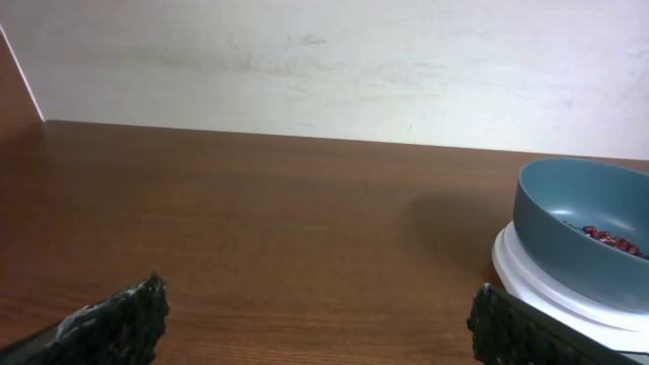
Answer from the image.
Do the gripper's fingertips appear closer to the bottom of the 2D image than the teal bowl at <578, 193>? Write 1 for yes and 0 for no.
1.
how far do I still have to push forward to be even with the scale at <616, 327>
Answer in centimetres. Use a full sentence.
Along the tool axis, the scale at <616, 327> sits beyond the tool tip by 11.4 centimetres.
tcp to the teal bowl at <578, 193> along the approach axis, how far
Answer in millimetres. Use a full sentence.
In the pointing direction, the distance still to close between the jaws and the teal bowl at <578, 193> is 243 millimetres.
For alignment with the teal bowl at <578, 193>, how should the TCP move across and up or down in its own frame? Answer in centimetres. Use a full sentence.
In the gripper's own frame, pointing the fingers straight at the teal bowl at <578, 193> calls for a shift of 27.5 centimetres right and 9.3 centimetres down.
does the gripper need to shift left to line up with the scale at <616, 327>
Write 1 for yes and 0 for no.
0
